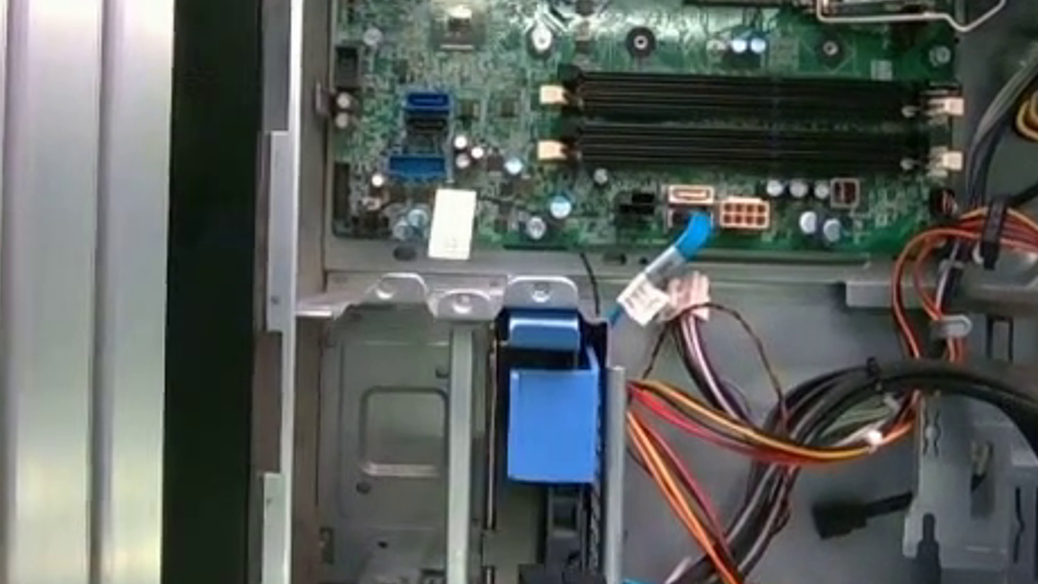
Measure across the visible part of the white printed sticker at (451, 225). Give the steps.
True size ≈ 2.3 cm
Edges: (448, 257), (456, 190)
Apparent size = √((456 − 448)² + (257 − 190)²) = 67 px
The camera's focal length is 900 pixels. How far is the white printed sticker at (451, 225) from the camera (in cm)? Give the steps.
Distance from the camera = focal length × true size / apparent size = 900 × 2.3 / 67 = 30.9 cm
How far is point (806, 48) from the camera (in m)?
0.351
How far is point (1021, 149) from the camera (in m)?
0.360
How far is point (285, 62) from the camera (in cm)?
19.9
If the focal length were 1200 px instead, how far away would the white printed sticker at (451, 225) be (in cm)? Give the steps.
Distance from the camera = focal length × true size / apparent size = 1200 × 2.3 / 67 = 41.2 cm
